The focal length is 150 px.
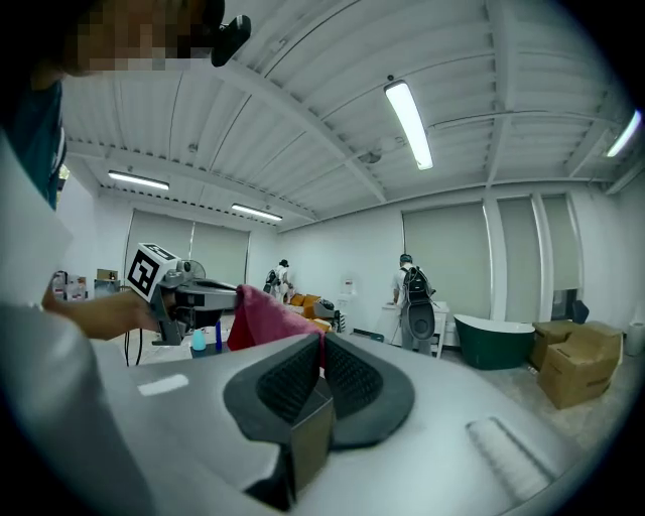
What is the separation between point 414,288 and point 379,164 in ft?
6.29

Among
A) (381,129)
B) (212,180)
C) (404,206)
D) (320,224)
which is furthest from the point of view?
(320,224)

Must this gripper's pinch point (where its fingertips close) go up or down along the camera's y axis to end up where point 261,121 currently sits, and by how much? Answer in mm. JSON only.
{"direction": "up", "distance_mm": 1637}

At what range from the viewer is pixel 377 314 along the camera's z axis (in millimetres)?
3004

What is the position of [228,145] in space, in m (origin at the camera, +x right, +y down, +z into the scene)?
(-1.295, -1.578, 1.645)

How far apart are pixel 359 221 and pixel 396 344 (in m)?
2.69

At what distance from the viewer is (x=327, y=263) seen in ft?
13.22

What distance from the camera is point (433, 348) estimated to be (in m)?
1.85

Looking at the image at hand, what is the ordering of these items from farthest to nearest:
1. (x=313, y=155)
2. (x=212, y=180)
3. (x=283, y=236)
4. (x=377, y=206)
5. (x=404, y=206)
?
1. (x=283, y=236)
2. (x=377, y=206)
3. (x=404, y=206)
4. (x=212, y=180)
5. (x=313, y=155)

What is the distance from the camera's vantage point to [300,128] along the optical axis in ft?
4.88

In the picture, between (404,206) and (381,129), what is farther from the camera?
(404,206)

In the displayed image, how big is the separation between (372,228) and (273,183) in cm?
228.5

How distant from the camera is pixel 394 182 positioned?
254.8cm

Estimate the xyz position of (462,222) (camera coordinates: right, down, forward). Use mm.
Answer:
(2621, -681, 2212)

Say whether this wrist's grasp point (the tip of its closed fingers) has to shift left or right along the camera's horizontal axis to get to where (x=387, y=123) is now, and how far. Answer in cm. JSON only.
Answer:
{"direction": "right", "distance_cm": 76.5}

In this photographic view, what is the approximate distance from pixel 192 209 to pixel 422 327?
5743 mm

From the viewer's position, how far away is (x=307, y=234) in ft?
15.20

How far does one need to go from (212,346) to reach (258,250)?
460.7 centimetres

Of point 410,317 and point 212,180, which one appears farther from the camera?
point 212,180

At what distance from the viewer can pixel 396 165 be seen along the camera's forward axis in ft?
6.78

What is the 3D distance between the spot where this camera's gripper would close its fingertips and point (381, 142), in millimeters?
1959

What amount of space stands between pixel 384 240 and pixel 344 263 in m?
1.10

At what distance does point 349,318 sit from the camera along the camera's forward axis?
11.066ft

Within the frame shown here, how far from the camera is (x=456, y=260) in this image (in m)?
2.26

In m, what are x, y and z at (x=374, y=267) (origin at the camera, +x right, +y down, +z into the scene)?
(1.142, 0.191, 3.183)

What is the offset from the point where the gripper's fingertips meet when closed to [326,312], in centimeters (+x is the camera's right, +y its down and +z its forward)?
(9.3, 93.7, 259.0)

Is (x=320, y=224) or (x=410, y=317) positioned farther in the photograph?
(x=320, y=224)
